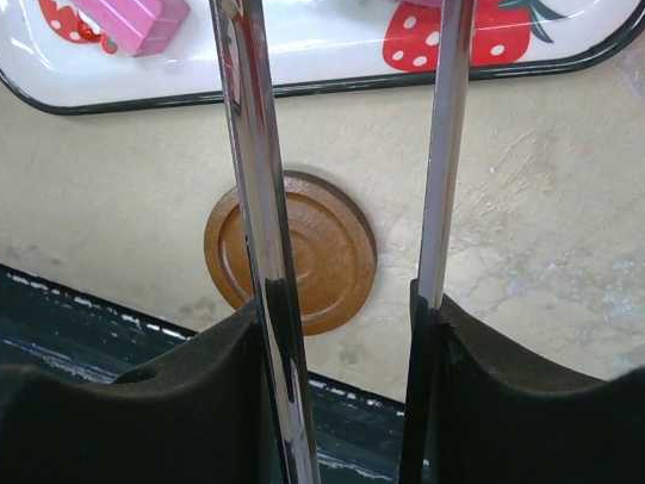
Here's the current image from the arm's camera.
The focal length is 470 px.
sensor-to-point at (159, 328) distance (inches) = 14
more distant: the point at (411, 97) or the point at (44, 142) = point at (44, 142)
depth reading for the point at (618, 320) (inches) = 11
depth to the point at (564, 334) (inches) = 11
the point at (123, 125) camera range (inches) = 12
depth to the point at (482, 372) (inches) = 3
